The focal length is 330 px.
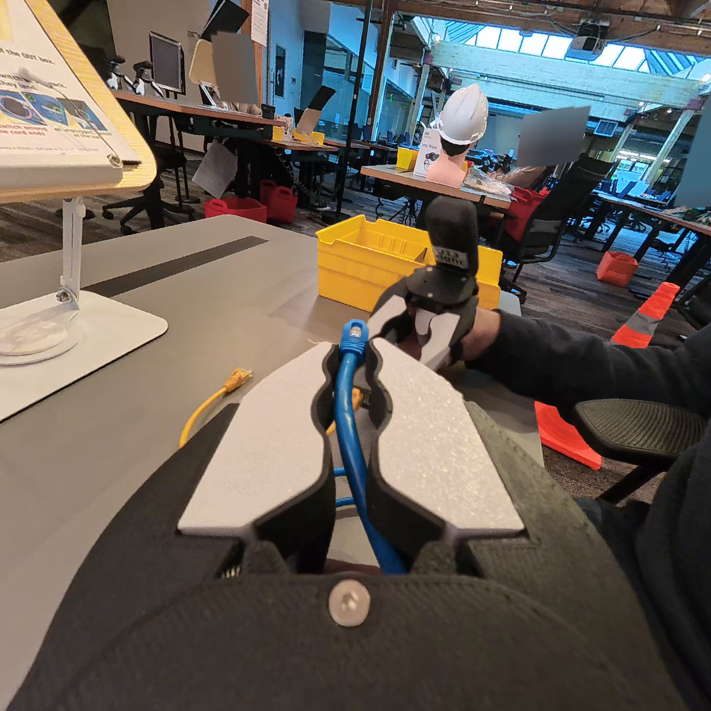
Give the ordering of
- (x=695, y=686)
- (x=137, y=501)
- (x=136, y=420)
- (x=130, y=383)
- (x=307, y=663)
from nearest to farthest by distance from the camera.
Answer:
(x=307, y=663) → (x=137, y=501) → (x=695, y=686) → (x=136, y=420) → (x=130, y=383)

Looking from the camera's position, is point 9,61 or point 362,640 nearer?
point 362,640

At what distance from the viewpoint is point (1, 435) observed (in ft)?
0.846

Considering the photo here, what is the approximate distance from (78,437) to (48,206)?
3.588 metres

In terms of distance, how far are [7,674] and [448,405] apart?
24.9 cm

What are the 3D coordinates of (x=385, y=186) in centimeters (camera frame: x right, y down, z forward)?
(16.1, -91.3, 187.1)

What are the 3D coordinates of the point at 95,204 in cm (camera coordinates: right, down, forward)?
(-230.2, -132.2, 300.2)

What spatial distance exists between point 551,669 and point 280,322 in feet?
1.535

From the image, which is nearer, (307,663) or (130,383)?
(307,663)

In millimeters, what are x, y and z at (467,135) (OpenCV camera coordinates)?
(503, -981, 1557)

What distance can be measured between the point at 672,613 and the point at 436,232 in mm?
333

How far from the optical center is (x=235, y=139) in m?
3.117

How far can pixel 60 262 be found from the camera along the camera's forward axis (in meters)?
0.512

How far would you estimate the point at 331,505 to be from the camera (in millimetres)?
76

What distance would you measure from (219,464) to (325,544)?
0.190 m

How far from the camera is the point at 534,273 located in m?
3.718

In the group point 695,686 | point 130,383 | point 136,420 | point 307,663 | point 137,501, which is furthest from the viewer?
point 130,383

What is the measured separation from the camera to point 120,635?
4.6cm

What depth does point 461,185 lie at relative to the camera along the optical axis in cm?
170.7

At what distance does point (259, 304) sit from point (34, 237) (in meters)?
2.695

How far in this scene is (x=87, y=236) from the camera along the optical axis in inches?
93.75

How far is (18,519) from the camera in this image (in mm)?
210
